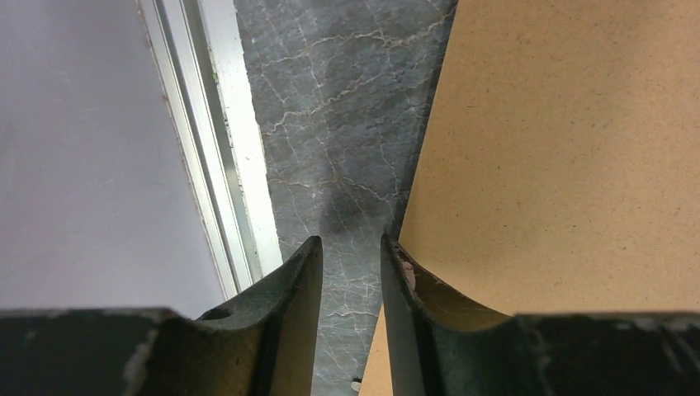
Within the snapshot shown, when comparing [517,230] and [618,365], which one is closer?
[618,365]

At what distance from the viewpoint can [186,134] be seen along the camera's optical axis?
21.5 cm

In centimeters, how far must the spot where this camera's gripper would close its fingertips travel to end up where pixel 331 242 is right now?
1.3

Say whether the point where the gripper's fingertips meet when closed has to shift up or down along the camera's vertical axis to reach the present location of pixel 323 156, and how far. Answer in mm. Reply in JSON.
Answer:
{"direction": "up", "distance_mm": 35}

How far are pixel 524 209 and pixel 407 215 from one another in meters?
0.042

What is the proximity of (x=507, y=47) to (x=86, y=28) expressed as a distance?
0.179 metres

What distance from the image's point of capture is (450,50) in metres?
0.110

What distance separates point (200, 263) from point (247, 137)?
0.134m

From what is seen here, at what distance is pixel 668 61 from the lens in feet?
0.320

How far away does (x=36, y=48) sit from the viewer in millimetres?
142

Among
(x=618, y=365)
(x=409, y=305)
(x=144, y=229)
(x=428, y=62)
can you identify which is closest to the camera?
(x=618, y=365)

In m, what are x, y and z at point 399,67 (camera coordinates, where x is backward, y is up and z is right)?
(-0.117, 0.043, 0.014)

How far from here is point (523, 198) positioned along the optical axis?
125 mm

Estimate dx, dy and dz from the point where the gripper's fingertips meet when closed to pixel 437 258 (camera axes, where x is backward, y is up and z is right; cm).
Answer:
(0.4, -0.6, 3.5)

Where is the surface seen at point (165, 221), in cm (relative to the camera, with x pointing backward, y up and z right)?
(-21.5, -1.4, -11.5)

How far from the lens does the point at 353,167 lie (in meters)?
0.139

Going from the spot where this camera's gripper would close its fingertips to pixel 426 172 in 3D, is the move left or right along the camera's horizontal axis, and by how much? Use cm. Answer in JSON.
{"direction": "right", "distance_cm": 2.8}

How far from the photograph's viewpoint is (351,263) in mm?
162

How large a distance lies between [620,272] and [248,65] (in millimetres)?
156

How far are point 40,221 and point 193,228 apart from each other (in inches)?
3.67

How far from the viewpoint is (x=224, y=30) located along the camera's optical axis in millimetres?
132

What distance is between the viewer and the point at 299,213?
156 mm

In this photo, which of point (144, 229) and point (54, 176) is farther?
point (144, 229)

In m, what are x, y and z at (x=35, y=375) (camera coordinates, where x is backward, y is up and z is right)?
(-0.031, -0.015, -0.028)

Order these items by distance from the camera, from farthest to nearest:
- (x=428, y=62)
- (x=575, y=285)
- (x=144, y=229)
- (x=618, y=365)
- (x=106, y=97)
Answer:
1. (x=144, y=229)
2. (x=106, y=97)
3. (x=575, y=285)
4. (x=428, y=62)
5. (x=618, y=365)

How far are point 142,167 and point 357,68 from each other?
14.3 centimetres

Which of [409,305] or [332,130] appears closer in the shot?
[409,305]
